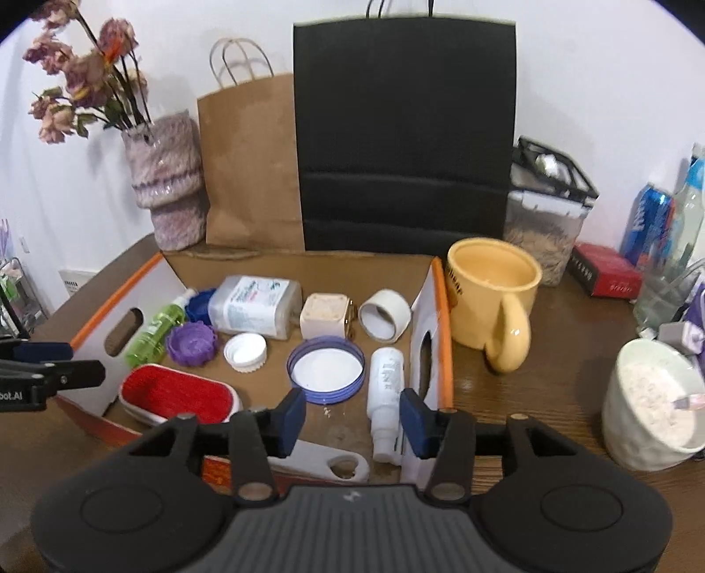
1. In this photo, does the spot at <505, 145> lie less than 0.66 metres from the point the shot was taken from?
Yes.
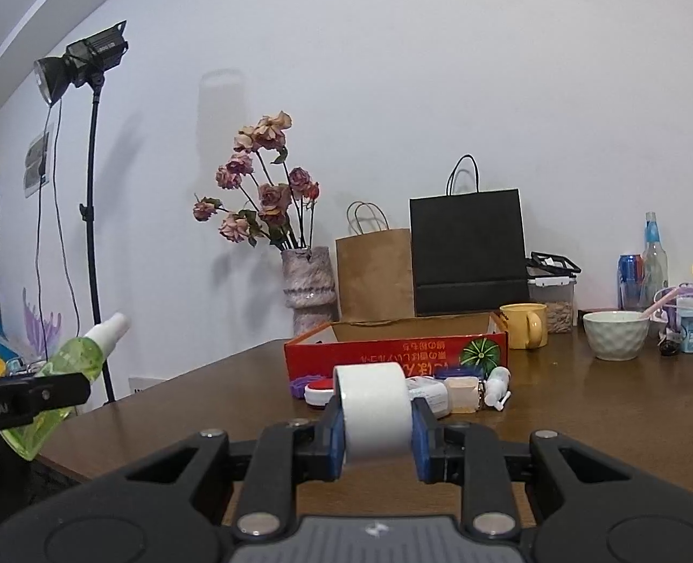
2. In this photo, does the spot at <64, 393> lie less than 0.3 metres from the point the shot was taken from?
Yes.
